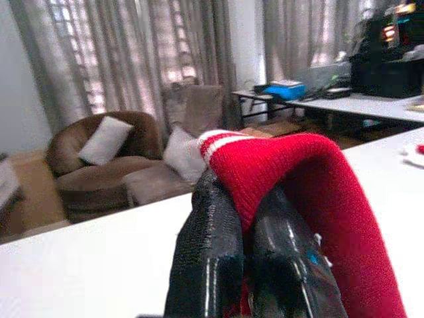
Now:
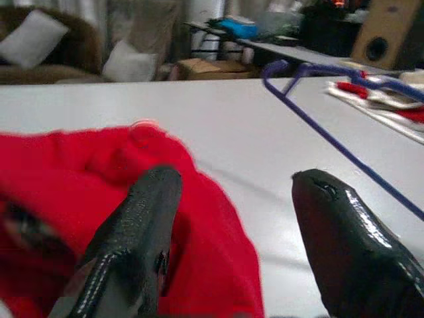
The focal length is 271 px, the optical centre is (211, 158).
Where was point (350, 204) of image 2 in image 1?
on the gripper
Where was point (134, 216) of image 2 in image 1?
on the gripper
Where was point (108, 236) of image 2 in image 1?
on the gripper
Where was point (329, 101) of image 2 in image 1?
[410, 168]
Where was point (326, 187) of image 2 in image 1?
on the gripper
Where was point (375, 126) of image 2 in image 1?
out of view
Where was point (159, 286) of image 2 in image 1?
on the gripper
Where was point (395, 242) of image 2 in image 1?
on the gripper
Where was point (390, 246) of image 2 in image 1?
on the gripper
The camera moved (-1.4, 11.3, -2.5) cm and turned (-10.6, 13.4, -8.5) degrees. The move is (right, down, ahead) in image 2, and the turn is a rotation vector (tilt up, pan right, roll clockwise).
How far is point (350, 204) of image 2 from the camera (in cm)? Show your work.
In image 1: it moves with the camera, so can't triangulate
Estimated depth ~ 7.1 cm
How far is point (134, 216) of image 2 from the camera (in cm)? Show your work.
In image 1: it moves with the camera, so can't triangulate
Estimated depth ~ 6.6 cm
